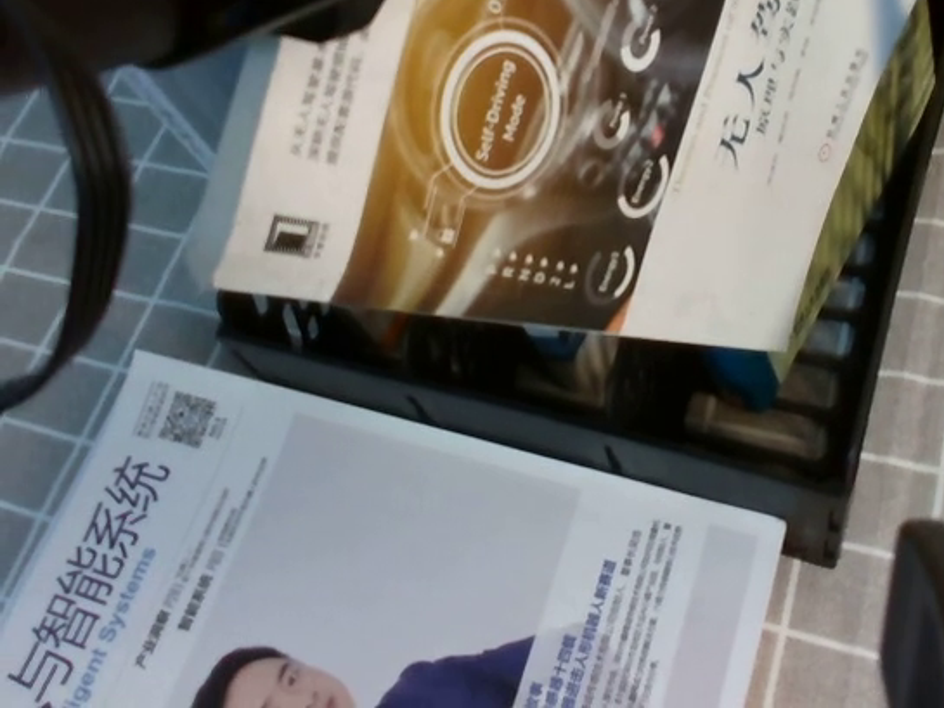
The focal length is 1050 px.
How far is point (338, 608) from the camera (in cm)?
40.6
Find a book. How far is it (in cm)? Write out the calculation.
Position in the image: (260, 542)
Endpoints: (51, 531), (783, 531)
Span in the image = 783 − 51 = 732 px
True span ≈ 30.0 cm
Distance = focal length × true span ÷ span in the image = 1050 × 30.0 ÷ 732 = 43.0 cm
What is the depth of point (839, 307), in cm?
46.7
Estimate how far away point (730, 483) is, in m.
0.370
